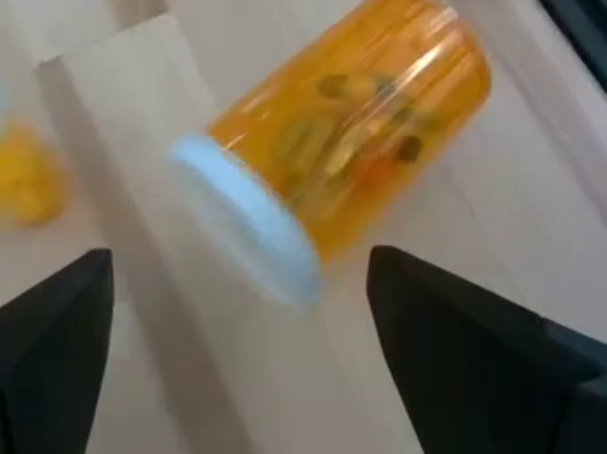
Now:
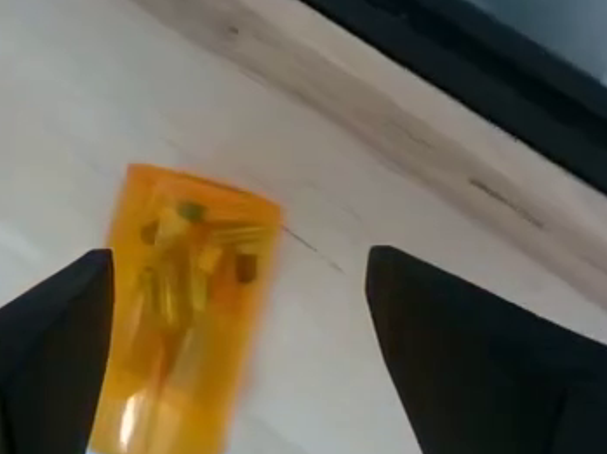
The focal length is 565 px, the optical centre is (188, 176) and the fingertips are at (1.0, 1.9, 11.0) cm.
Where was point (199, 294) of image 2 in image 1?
[339, 159]
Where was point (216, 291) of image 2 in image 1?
[358, 168]
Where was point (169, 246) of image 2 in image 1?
[341, 105]
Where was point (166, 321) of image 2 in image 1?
[294, 166]
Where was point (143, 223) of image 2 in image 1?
[332, 72]
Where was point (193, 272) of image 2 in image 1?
[347, 138]
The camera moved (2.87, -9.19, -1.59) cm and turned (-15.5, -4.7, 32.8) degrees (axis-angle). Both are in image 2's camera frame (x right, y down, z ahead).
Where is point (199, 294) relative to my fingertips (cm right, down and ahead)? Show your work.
Match in image 1: (339, 159)
Lens distortion: small
Corrected for the turn = (339, 159) rotated by (15.5, 4.7, -32.8) degrees = (317, -96)
Shift in y = -96 - 294 = -390 px
Pixels from centre = -96 - 176 = -272 px
Depth = (focal length · move down - pixels from centre · move ahead) / shift = (565 · (-9.19) - (-272) · (-1.59)) / (-390) = (-5192.35 - 432.48) / (-390) = -5624.83 / (-390) = 14.4 cm
Right of the camera = (x - centre x) · depth / focal length = (199 - 188) · 14.4 / 565 = 0.3 cm
Down from the camera = (y - centre y) · depth / focal length = (294 - 176) · 14.4 / 565 = 3.0 cm
From the fingertips = (right, down, depth) - fingertips = (0.3, 3.0, 14.4) - (1.0, 1.9, 11.0) = (-0.7, 1.1, 3.4) cm
Between the fingers? no
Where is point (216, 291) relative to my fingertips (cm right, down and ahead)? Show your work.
Match in image 1: (358, 168)
Lens distortion: small
Corrected for the turn = (358, 168) rotated by (15.5, 4.7, -32.8) degrees = (340, -99)
Shift in y = -99 - 291 = -390 px
Pixels from centre = -99 - 176 = -275 px
Depth = (focal length · move down - pixels from centre · move ahead) / shift = (565 · (-9.19) - (-275) · (-1.59)) / (-390) = (-5192.35 - 437.25) / (-390) = -5629.6 / (-390) = 14.4 cm
Right of the camera = (x - centre x) · depth / focal length = (216 - 188) · 14.4 / 565 = 0.7 cm
Down from the camera = (y - centre y) · depth / focal length = (291 - 176) · 14.4 / 565 = 2.9 cm
From the fingertips = (right, down, depth) - fingertips = (0.7, 2.9, 14.4) - (1.0, 1.9, 11.0) = (-0.3, 1.0, 3.4) cm
Between the fingers? no
